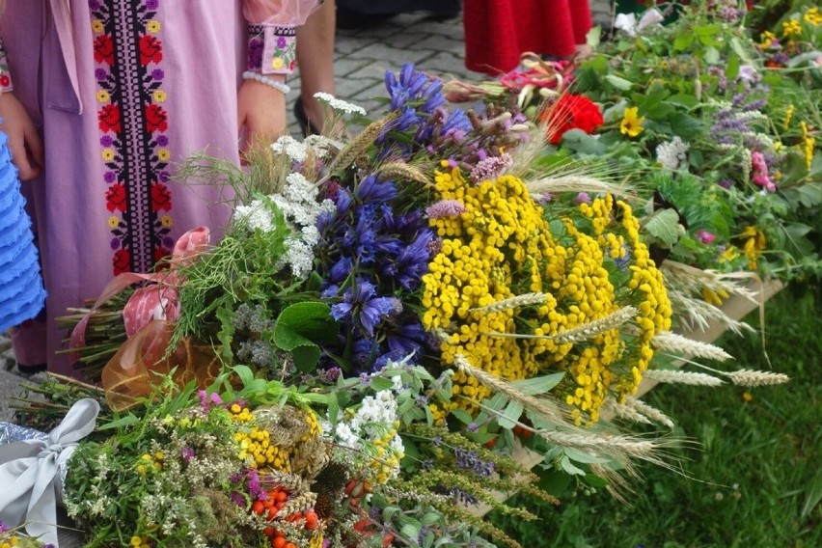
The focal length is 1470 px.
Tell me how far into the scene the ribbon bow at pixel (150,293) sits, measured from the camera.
I'd say 161 cm.
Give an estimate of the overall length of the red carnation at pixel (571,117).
That's around 8 cm.
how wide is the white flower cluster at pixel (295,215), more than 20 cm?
no
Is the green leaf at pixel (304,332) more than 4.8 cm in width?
yes
